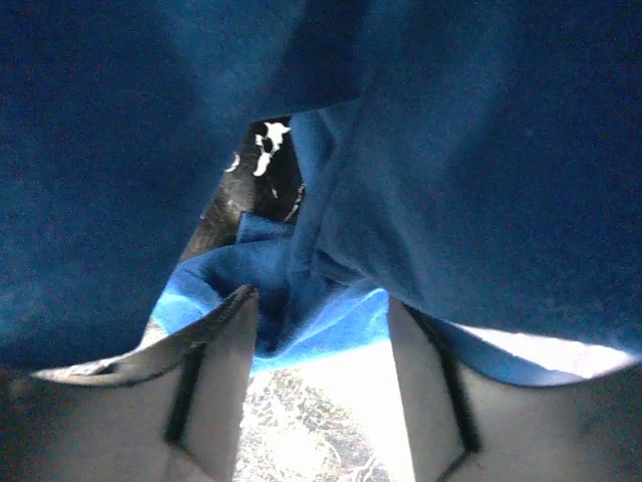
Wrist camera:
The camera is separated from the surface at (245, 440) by 19.8 cm.
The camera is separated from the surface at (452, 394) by 7.5 cm.
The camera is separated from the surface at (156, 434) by 6.3 cm.
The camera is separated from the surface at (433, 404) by 8.8 cm.
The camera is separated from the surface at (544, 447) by 5.0 cm.
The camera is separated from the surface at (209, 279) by 17.0 cm.
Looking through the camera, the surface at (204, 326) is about 10.3 cm away.
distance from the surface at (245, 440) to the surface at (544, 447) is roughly 17.9 cm
